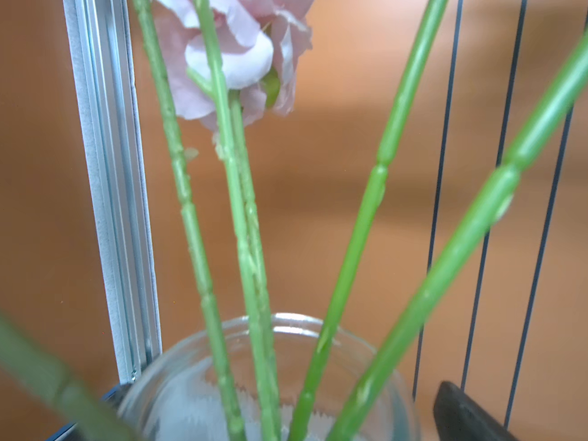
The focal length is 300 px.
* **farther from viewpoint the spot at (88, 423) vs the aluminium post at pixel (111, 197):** aluminium post at pixel (111, 197)
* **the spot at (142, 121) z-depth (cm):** 34.9
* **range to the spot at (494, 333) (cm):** 24.9
